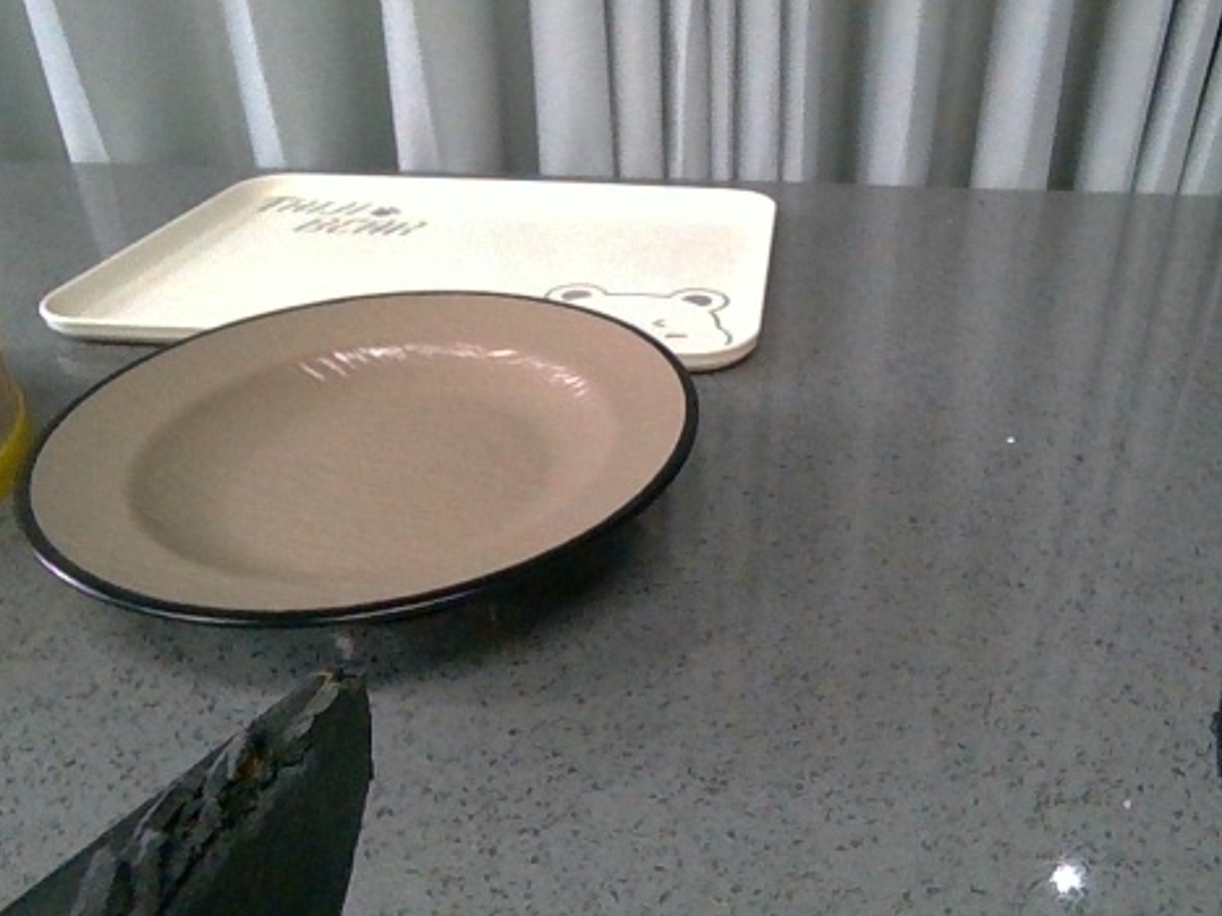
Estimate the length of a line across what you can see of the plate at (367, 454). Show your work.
Physical span ≈ 21.5 cm
Edge pixels: (19, 486), (695, 430)
Span in the image = sqrt((695 - 19)^2 + (486 - 430)^2) = 678 px
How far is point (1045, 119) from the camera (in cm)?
76.0
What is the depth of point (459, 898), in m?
0.25
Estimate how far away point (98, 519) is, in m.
0.32
